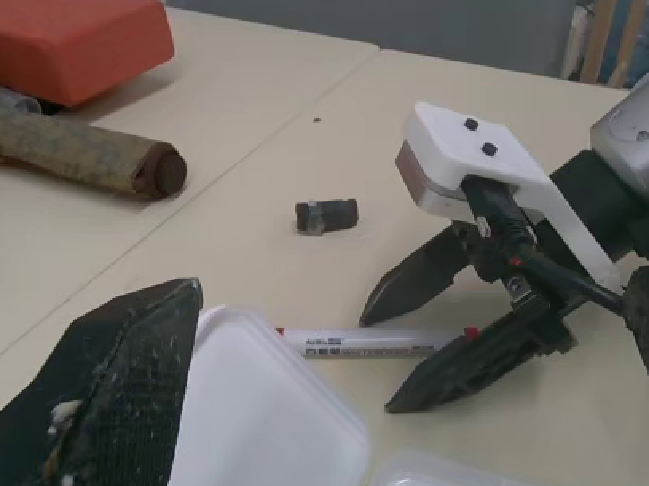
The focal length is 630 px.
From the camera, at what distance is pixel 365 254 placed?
0.363 meters

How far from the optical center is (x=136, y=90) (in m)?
0.554

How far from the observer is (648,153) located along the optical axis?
0.234 m

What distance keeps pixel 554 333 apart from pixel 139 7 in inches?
16.40

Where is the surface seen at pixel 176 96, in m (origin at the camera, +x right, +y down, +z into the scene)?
(-0.125, -0.125, 0.544)

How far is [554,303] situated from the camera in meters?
0.246

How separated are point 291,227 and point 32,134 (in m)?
0.186

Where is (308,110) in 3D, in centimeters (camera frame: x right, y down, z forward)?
(-1.2, -10.8, 51.5)

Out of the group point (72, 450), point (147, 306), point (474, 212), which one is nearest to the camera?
point (72, 450)

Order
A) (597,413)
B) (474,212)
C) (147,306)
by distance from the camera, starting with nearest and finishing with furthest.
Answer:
1. (147,306)
2. (474,212)
3. (597,413)

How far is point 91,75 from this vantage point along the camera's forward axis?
48.5cm

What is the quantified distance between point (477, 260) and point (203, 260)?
0.550 ft

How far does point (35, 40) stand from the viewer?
0.459 metres

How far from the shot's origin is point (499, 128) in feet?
0.819

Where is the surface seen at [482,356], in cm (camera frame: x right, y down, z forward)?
(6.5, 4.7, 25.5)

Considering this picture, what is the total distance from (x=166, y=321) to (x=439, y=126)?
0.167m

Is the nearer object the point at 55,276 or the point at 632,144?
the point at 632,144

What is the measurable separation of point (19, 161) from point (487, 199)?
13.45 inches

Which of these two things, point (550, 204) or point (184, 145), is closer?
point (550, 204)

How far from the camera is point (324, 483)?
0.807 feet

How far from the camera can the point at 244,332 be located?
23.0 centimetres

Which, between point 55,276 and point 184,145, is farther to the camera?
point 184,145

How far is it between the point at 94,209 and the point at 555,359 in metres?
0.294
